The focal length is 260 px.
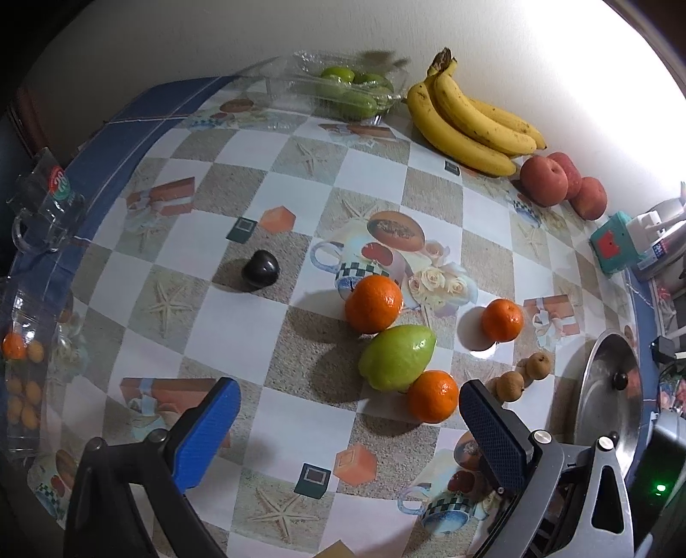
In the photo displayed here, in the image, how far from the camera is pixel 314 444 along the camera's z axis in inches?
6.29

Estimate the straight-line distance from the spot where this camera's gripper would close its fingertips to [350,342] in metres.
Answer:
0.06

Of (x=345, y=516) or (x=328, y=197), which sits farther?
(x=328, y=197)

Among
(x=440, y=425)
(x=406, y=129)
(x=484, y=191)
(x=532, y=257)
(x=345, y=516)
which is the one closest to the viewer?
(x=345, y=516)

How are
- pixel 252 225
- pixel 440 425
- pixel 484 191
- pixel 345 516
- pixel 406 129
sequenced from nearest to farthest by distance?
pixel 345 516, pixel 440 425, pixel 252 225, pixel 484 191, pixel 406 129

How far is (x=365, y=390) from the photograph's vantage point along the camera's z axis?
17.8 centimetres

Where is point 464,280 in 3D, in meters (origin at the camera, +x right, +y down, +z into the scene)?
(0.104, -0.020, 0.219)

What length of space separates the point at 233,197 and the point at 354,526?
0.29 m

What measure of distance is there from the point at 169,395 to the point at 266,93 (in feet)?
1.32

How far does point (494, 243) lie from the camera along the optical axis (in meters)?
0.24

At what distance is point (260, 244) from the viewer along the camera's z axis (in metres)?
0.20

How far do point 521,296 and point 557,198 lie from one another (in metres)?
0.18

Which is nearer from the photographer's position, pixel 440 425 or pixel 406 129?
pixel 440 425

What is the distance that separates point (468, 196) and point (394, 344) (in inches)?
7.98

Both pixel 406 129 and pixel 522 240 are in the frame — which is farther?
pixel 406 129

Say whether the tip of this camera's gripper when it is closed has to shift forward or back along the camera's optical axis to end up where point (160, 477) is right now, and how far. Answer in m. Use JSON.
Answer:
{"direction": "back", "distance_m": 0.085}

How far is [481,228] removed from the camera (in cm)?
24.3

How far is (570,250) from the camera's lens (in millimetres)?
264

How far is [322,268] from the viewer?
0.669ft

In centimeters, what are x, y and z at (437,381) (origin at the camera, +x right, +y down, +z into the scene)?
(5.7, 5.0, 15.6)

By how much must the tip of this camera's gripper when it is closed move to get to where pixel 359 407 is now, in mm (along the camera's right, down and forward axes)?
(8, 38, 42)

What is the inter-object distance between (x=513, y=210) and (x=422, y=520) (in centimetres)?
33.6

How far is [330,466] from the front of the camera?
15.5 cm

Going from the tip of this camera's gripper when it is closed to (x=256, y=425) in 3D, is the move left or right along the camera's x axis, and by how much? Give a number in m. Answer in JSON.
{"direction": "left", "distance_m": 0.062}

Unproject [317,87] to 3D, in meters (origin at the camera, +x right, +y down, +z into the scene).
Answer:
(-0.037, -0.262, 0.242)

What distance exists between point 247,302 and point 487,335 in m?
0.19

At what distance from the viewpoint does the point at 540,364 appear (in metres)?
0.18
